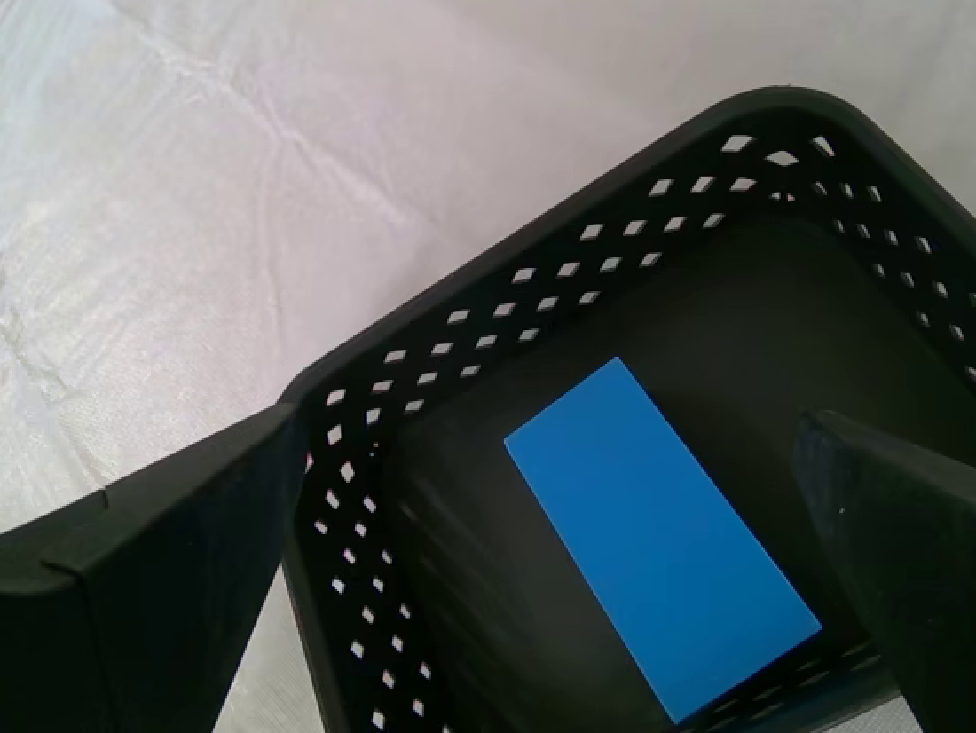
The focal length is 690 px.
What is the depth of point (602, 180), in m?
0.191
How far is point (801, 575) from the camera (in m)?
0.191
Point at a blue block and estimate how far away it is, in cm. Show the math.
Pixel: (659, 533)
Edges: (563, 398), (748, 676)
Span in the image = sqrt((748 - 563)^2 + (676 - 398)^2) = 334 px
Actual span: about 8.3 cm
Depth = focal length * actual span / span in the image = 690 * 8.3 / 334 = 17.1 cm
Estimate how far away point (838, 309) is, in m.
0.211
